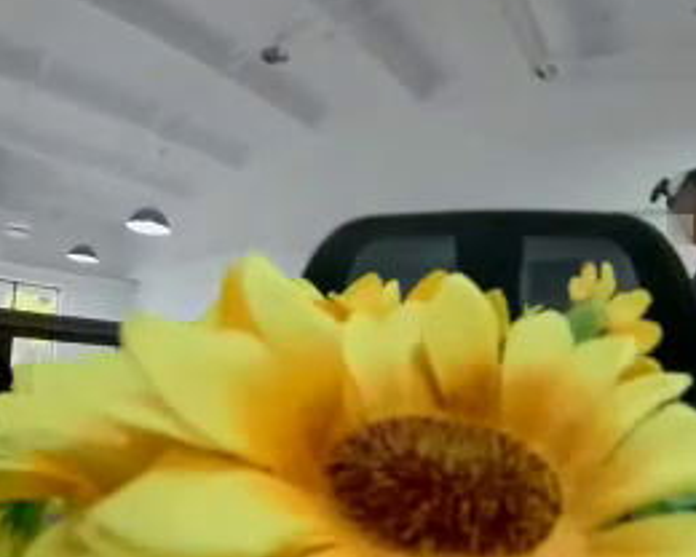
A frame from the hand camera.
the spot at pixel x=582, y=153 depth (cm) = 291
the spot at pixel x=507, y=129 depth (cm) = 332
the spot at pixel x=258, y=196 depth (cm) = 505
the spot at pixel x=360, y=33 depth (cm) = 306
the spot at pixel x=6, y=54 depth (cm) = 312
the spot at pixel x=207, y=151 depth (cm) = 478
